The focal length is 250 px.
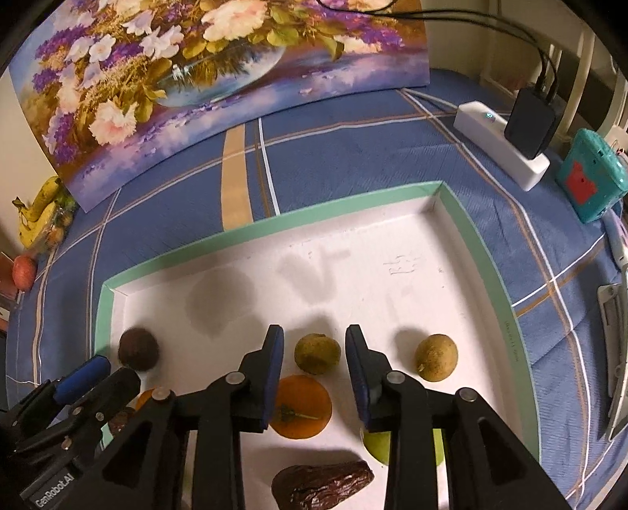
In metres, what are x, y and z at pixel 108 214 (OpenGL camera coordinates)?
(-0.287, 0.063, -0.253)

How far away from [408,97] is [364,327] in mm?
293

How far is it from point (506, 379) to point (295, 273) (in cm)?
15.9

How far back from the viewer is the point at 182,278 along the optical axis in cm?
17.8

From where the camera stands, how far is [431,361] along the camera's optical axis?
10.7cm

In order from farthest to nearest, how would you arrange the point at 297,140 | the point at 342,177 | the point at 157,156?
the point at 157,156 → the point at 297,140 → the point at 342,177

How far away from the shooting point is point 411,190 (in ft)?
0.501

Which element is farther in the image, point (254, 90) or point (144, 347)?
point (254, 90)

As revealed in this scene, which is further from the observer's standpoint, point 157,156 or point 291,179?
point 157,156

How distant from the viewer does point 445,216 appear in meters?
0.156

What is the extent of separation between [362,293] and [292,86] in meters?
0.261

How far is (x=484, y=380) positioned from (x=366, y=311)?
0.093 meters

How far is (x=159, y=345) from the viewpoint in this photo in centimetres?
15.5

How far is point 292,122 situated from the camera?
25.5cm

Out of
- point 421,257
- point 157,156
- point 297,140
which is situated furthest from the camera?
point 157,156

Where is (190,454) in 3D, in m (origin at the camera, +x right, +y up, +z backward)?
(-0.087, -0.139, -0.114)

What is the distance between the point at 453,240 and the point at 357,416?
0.428 ft

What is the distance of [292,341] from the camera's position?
0.145m

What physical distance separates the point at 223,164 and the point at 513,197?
0.286m

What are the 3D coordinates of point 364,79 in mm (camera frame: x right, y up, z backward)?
(67, 232, -259)

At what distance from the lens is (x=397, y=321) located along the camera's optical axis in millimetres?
140

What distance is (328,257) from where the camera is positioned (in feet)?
0.549

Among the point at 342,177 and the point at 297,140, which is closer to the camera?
the point at 342,177
